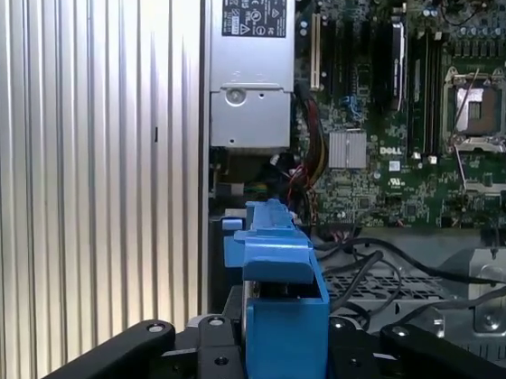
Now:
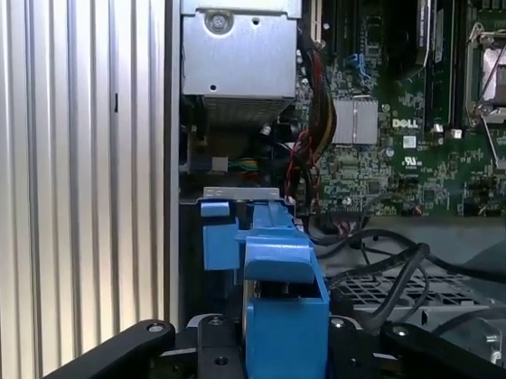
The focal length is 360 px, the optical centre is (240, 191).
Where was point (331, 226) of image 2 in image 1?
[328, 234]
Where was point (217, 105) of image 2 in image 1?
[235, 149]
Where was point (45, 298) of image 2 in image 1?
[100, 289]
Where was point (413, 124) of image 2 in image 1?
[397, 151]
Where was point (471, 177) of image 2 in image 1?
[448, 195]
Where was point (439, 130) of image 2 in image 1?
[417, 157]
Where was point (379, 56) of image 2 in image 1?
[368, 96]
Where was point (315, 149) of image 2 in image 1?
[312, 175]
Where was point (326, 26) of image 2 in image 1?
[324, 74]
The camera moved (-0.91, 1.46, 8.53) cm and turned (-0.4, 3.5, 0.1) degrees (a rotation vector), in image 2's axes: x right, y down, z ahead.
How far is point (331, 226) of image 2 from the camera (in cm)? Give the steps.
Match in image 1: (328, 234)
Lens distortion: small
Corrected for the turn = (328, 234) rotated by (0.4, -3.5, -0.1) degrees = (305, 231)
Shift in x = 305 - 331 = -26 px
Pixels from centre = 305 - 240 = 65 px
Depth = (focal length * move right - pixels from centre * move ahead) / shift = (360 * (-0.91) - 65 * 8.53) / (-26) = (-327.6 - 554.45) / (-26) = -882.05 / (-26) = 33.9 cm
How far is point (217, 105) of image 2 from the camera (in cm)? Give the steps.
Match in image 1: (235, 149)
Lens distortion: small
Corrected for the turn = (235, 149) rotated by (0.4, -3.5, -0.1) degrees = (213, 146)
Shift in y = 146 - 105 = 41 px
Pixels from centre = 146 - 191 = -45 px
Depth = (focal length * move down - pixels from centre * move ahead) / shift = (360 * 1.46 - (-45) * 8.53) / 41 = (525.6 - (-383.85)) / 41 = 909.45 / 41 = 22.2 cm
